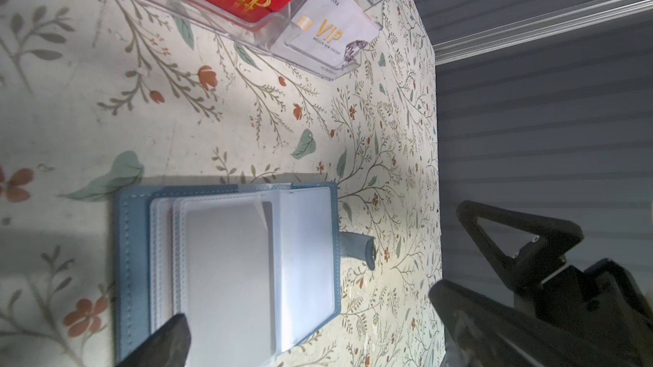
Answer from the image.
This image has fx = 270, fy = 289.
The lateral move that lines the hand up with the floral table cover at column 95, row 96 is 86 mm to the left.
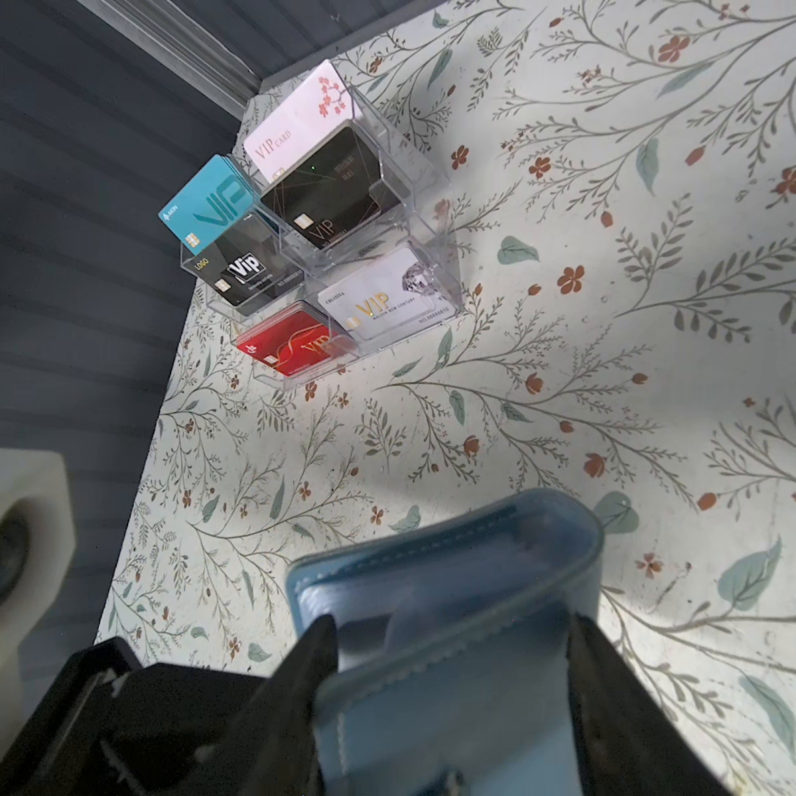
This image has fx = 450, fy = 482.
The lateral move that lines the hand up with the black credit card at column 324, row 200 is 84 mm to the left.
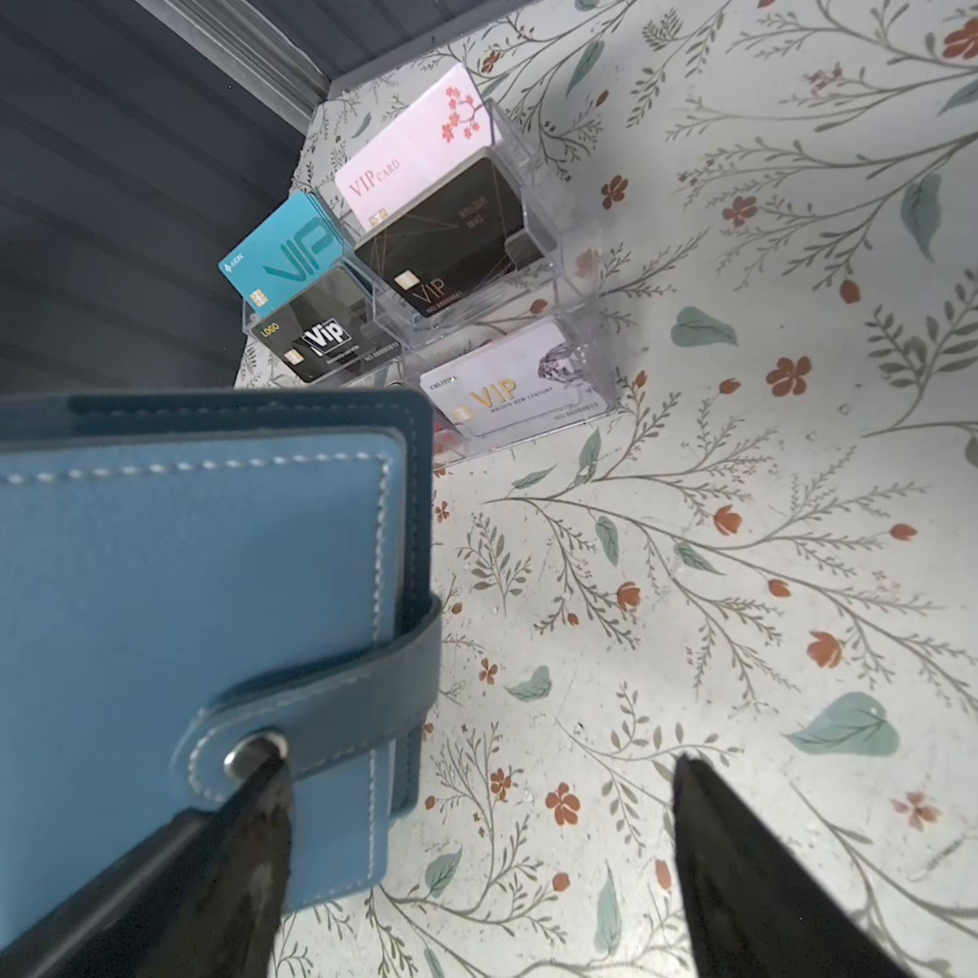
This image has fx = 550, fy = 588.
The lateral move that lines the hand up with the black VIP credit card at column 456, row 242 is 10 mm to the left.
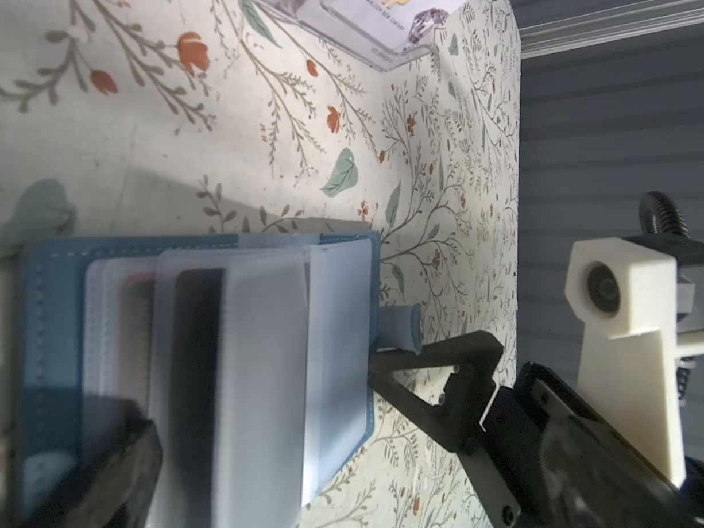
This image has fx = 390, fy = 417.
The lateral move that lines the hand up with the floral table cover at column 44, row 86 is 67 mm to the left.
